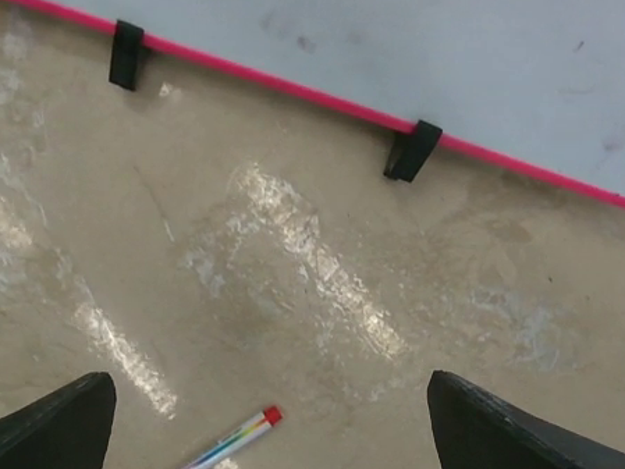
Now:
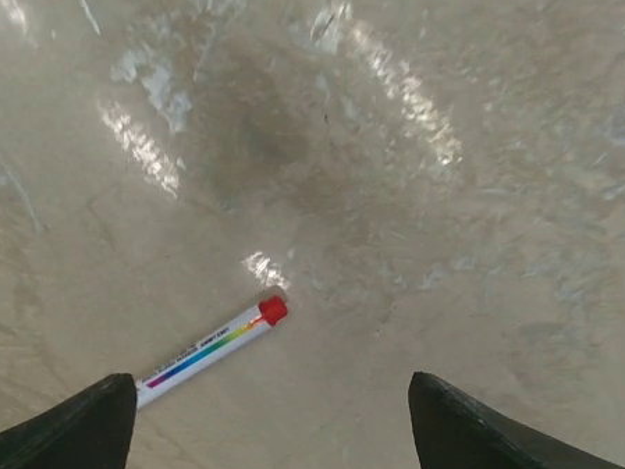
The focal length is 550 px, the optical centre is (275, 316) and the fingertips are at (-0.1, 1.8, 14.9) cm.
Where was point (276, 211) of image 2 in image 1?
[275, 347]
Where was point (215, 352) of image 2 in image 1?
[231, 446]
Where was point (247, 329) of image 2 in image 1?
[255, 427]
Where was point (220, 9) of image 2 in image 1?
[245, 230]
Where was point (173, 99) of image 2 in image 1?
[213, 278]
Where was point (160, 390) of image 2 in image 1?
out of view
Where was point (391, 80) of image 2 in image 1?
[344, 270]
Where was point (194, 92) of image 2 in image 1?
[226, 275]
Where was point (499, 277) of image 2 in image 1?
[421, 392]
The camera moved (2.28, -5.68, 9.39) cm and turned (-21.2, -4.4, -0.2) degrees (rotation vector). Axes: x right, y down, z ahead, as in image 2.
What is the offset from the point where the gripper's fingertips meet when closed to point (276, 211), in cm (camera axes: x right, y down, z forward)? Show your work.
Same point in image 1: (275, 347)
Lens distortion: small
Without the rotation = (275, 347) rotated by (21.2, 4.4, 0.2) degrees = (319, 137)
Disparity in y = 137 - 211 = -74 px
Pixels from centre = 137 - 316 = -179 px
Depth = (focal length * move down - pixels from centre * move ahead) / disparity = (550 * (-5.68) - (-179) * 9.39) / (-74) = (-3124 - (-1680.81)) / (-74) = -1443.19 / (-74) = 19.5 cm
Right of the camera = (x - centre x) * depth / focal length = (276 - 275) * 19.5 / 550 = 0.0 cm
Down from the camera = (y - centre y) * depth / focal length = (211 - 316) * 19.5 / 550 = -3.7 cm
From the fingertips = (right, down, depth) - fingertips = (0.0, -3.7, 19.5) - (-0.1, 1.8, 14.9) = (0.1, -5.5, 4.6) cm
If I closed now, would that point be between the fingertips? no
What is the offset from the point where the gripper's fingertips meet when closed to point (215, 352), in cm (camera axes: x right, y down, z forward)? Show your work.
Same point in image 1: (231, 446)
Lens distortion: small
Without the rotation = (231, 446) rotated by (21.2, 4.4, 0.2) degrees = (274, 239)
Disparity in y = 239 - 352 = -113 px
Pixels from centre = 239 - 316 = -77 px
Depth = (focal length * move down - pixels from centre * move ahead) / disparity = (550 * (-5.68) - (-77) * 9.39) / (-113) = (-3124 - (-723.03)) / (-113) = -2400.97 / (-113) = 21.2 cm
Right of the camera = (x - centre x) * depth / focal length = (215 - 275) * 21.2 / 550 = -2.3 cm
Down from the camera = (y - centre y) * depth / focal length = (352 - 316) * 21.2 / 550 = 1.4 cm
From the fingertips = (right, down, depth) - fingertips = (-2.3, 1.4, 21.2) - (-0.1, 1.8, 14.9) = (-2.2, -0.4, 6.3) cm
If I closed now, would that point be between the fingertips? no
